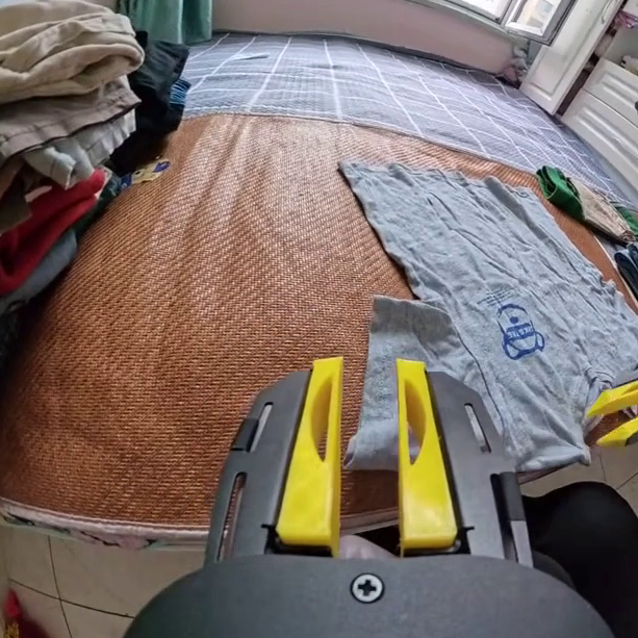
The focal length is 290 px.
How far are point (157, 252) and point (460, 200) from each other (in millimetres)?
779

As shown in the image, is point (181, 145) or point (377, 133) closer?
point (181, 145)

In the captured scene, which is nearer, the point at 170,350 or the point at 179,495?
the point at 179,495

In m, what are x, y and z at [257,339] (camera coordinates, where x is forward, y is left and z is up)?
(0.442, 0.093, -0.030)

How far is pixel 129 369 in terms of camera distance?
392 millimetres

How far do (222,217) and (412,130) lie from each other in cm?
89.3

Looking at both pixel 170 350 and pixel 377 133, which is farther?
pixel 377 133

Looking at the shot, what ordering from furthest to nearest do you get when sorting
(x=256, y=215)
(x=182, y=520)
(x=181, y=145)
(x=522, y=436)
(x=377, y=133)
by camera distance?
(x=377, y=133) > (x=181, y=145) > (x=256, y=215) > (x=522, y=436) > (x=182, y=520)

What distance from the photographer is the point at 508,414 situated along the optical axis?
42.2cm

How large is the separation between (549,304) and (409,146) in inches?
27.98

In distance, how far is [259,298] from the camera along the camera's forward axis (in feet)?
1.585

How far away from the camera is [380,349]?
45.3 cm

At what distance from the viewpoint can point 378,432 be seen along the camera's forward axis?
0.372m

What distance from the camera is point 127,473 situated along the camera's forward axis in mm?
325

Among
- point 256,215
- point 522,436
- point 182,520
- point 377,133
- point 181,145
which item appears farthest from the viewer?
point 377,133

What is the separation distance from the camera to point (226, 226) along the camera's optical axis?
56.7cm

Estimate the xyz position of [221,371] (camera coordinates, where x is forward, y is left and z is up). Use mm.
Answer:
(408, 141, -70)

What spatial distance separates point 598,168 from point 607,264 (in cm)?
179.9

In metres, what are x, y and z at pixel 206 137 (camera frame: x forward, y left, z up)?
(0.768, 0.346, 0.537)

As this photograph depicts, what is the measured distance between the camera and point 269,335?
44.7 centimetres

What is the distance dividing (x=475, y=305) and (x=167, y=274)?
583 millimetres

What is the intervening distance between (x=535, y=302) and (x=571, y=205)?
2.415ft

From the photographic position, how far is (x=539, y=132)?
1.632 meters
